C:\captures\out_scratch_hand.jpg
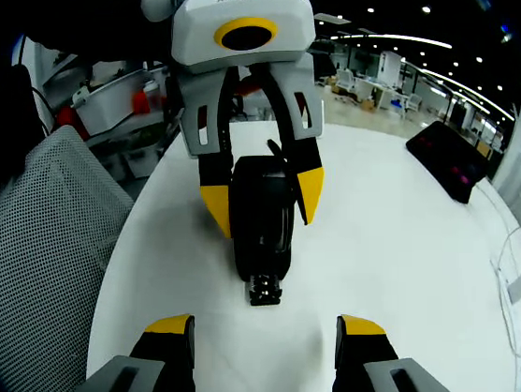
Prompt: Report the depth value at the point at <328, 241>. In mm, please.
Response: 188 mm.

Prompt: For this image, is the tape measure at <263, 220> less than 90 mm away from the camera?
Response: No.

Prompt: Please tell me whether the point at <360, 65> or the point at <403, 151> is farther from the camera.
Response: The point at <360, 65>.

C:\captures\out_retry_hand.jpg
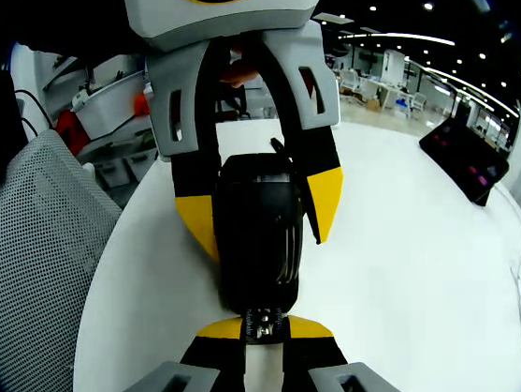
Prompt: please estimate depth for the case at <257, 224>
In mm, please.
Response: 93 mm.

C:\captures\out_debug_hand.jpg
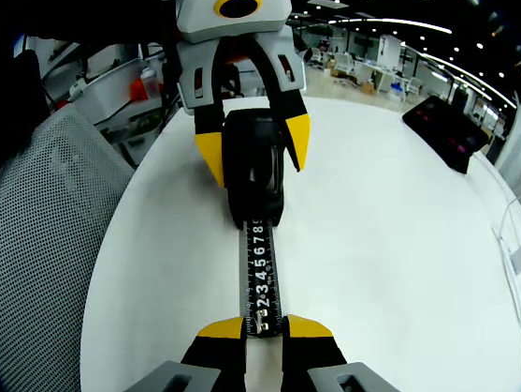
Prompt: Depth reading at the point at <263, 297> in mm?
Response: 117 mm.

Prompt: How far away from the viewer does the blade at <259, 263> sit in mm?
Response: 137 mm.

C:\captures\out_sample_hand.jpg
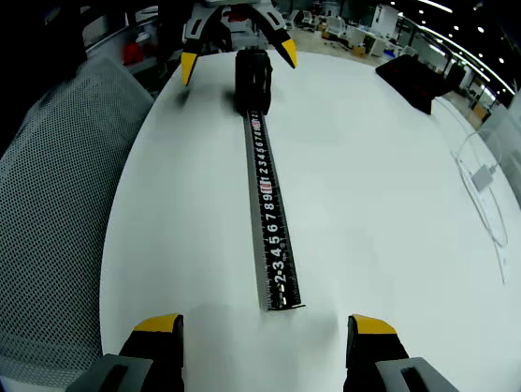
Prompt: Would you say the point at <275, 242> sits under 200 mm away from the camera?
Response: Yes.

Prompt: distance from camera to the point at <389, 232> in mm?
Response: 160 mm.

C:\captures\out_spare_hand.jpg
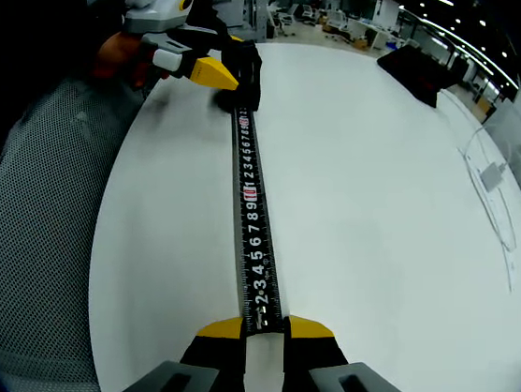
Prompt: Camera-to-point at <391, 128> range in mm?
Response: 214 mm.

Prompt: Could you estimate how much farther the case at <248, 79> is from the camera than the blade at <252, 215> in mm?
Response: 72 mm.

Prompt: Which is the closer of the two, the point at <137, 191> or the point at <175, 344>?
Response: The point at <175, 344>.

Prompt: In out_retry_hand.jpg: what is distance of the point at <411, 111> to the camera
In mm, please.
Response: 3099 mm.

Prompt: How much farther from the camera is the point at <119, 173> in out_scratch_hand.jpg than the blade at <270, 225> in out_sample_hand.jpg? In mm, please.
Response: 1180 mm.

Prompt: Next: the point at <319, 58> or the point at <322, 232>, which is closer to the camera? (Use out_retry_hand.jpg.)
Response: The point at <319, 58>.

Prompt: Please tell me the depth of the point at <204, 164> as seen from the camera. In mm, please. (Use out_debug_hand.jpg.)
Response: 241 mm.

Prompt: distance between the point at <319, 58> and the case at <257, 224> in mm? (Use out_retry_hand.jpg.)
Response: 94 mm.

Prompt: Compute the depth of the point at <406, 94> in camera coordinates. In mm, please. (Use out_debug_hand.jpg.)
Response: 2873 mm.

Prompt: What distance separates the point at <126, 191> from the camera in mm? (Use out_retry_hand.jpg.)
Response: 1326 mm.

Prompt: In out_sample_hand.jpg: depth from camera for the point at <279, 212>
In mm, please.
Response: 165 mm.

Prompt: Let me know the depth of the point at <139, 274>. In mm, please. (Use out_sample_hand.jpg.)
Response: 137 mm.

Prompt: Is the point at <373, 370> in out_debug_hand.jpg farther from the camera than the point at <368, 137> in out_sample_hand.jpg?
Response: No.

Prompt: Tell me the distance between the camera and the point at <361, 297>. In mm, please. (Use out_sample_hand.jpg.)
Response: 129 mm.

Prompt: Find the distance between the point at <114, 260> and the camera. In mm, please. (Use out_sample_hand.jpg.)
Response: 141 mm.

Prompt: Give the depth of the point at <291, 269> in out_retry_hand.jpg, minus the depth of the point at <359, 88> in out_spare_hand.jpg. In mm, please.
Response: -167 mm.

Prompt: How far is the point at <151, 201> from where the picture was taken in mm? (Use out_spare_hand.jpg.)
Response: 163 mm.

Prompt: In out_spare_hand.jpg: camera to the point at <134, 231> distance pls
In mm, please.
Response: 148 mm.

